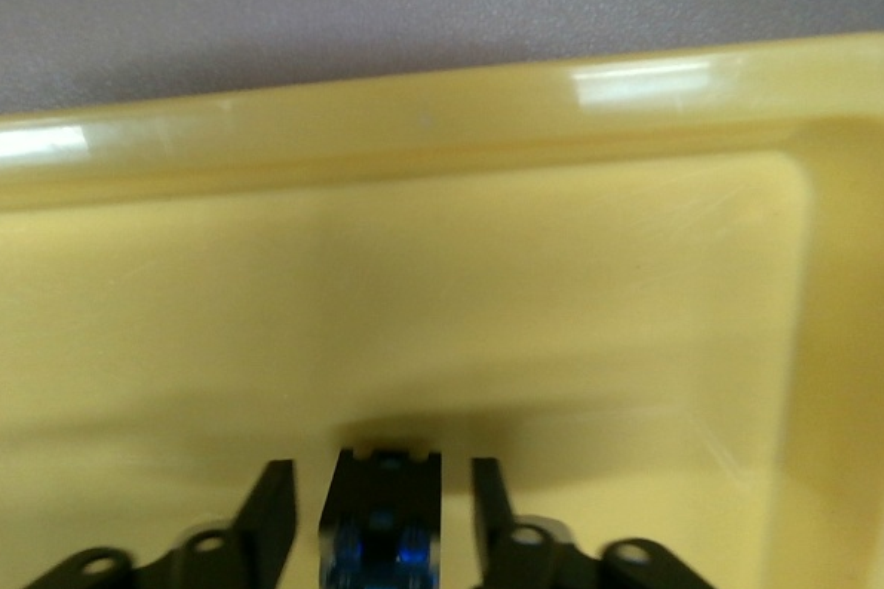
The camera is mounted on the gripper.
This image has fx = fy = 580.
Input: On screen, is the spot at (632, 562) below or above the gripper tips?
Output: The spot at (632, 562) appears below the gripper tips in the image.
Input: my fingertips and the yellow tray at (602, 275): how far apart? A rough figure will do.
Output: The fingertips are 9 centimetres from the yellow tray at (602, 275).
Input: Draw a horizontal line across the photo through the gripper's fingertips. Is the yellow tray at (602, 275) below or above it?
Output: In the photo, the yellow tray at (602, 275) is above the gripper's fingertips.
